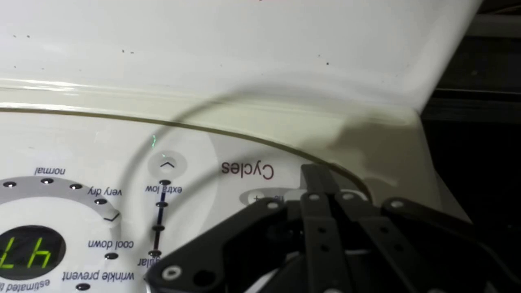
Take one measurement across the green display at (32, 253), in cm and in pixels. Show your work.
Actual size ≈ 2.5 cm
Edges: (32, 225), (32, 277)
Apparent size = 277 - 225 = 52 px
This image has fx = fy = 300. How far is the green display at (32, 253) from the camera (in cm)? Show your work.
Distance = focal length × actual size / apparent size = 300 × 2.5 / 52 = 14.4 cm
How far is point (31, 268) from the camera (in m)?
0.141
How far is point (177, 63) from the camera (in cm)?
18.6
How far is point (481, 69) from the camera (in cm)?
108.5
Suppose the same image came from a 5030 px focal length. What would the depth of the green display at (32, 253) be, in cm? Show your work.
Distance = focal length × actual size / apparent size = 5030 × 2.5 / 52 = 241.8 cm
